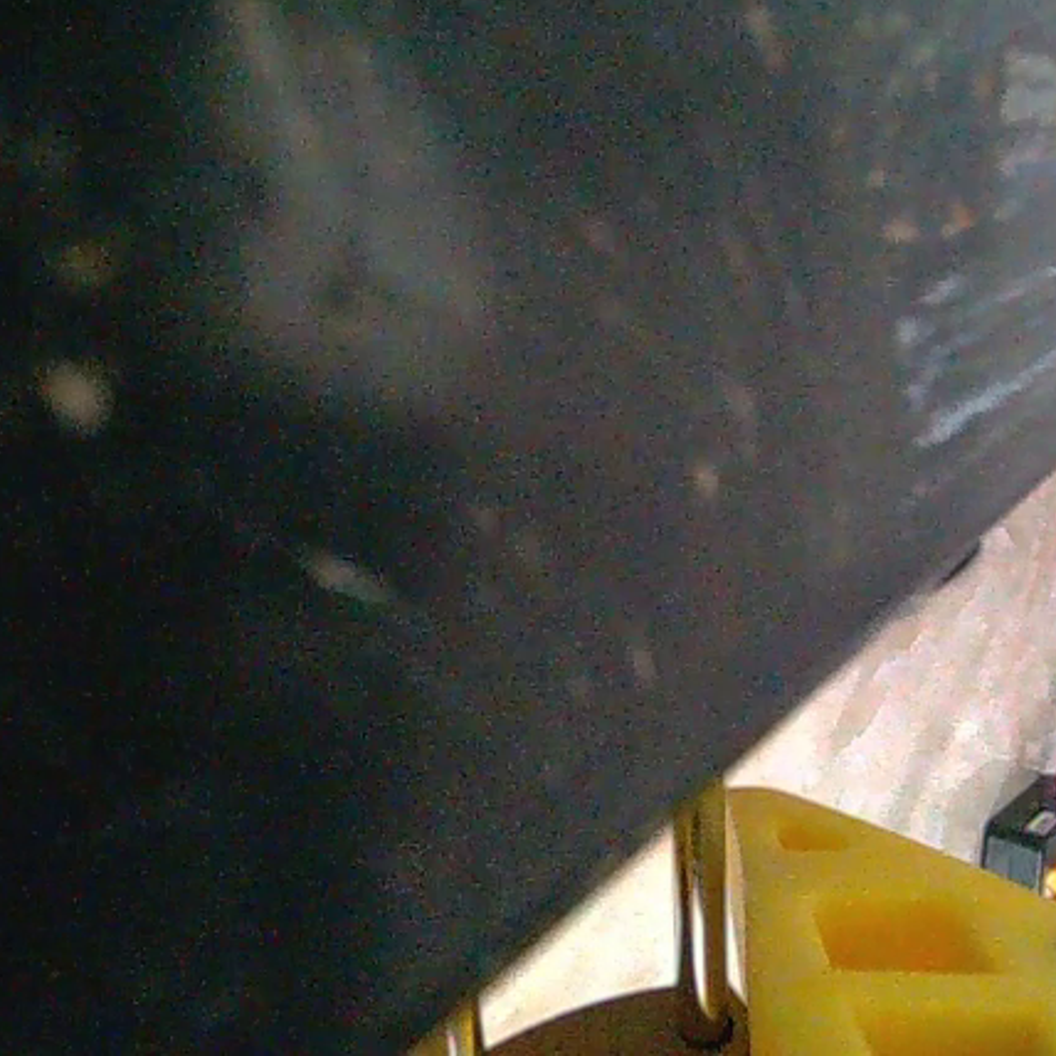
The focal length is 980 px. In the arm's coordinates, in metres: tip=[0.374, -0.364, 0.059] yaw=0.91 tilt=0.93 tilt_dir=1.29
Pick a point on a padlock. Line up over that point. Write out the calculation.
Padlock: at (699, 958)
Spot straight below the gripper: (319, 714)
Gap right in the picture ~ -0.009 m (as if seen from straight overhead; perspective puts the point's pixel right of the landing spot)
Gap up in the picture ~ -0.001 m
Picture right, in the arm's axes = (cos(yaw), sin(yaw)) = (cos(0.91), sin(0.91)) = (0.614, 0.790)
Picture up, in the arm's axes = (-sin(yaw), cos(yaw)) = (-0.790, 0.614)
Move = gap right * picture right + gap up * picture up = -0.009 * (0.614, 0.790) + (-0.001) * (-0.790, 0.614) = (-0.005, -0.008) m
Target = tip + move = (0.374, -0.364) + (-0.005, -0.008) = (0.369, -0.372) m
Distance to move = sqrt((-0.005)**2 + (-0.008)**2) = 0.009 m
Lined up before the move (within 0.02 m)? 0.009 < 0.02, so yes
